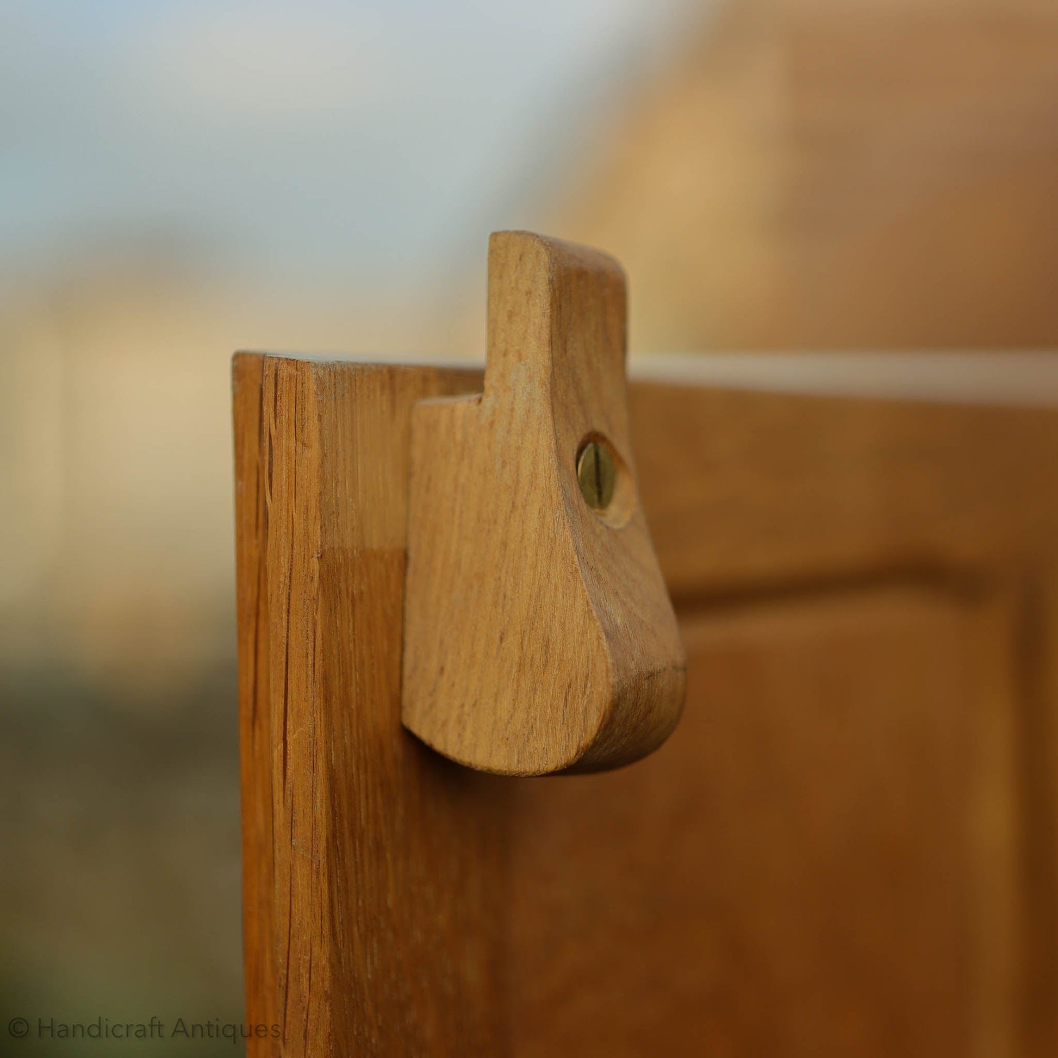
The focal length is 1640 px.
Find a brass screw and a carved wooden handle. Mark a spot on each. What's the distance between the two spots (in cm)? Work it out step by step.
Brass screw: pixel (597, 475), depth ≈ 19.3 cm
Carved wooden handle: pixel (537, 541), depth ≈ 17.9 cm
Gap across the image ≈ 1.0 cm
Depth gap = 19.3 − 17.9 = 1.4 cm
Distance = √(gap across the image² + depth gap²) = √(1.0² + 1.4²) = 1.7 cm
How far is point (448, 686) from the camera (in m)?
0.186
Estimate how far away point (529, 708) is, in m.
0.179
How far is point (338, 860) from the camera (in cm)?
18.1
